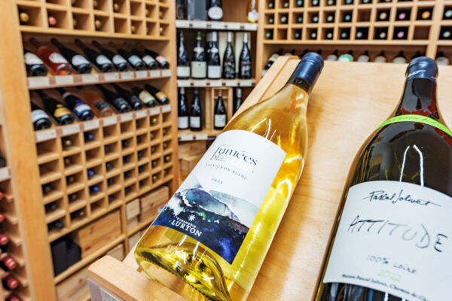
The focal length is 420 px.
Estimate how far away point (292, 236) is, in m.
1.034
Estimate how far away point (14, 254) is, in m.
2.426
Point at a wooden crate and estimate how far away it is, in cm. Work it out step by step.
Location: (99, 233)
Opposite edges: (80, 247), (120, 217)
Size in the image = sqrt((120 - 80)^2 + (247 - 217)^2) = 50 px
True size ≈ 32.9 cm
Depth = focal length * true size / size in the image = 420 * 32.9 / 50 = 276.4 cm
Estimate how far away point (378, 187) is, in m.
0.947
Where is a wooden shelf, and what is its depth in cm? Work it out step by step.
Location: (95, 78)
Opposite edges: (29, 83), (170, 74)
Size in the image = sqrt((170 - 29)^2 + (83 - 74)^2) = 141 px
True size ≈ 83.0 cm
Depth = focal length * true size / size in the image = 420 * 83.0 / 141 = 247.2 cm
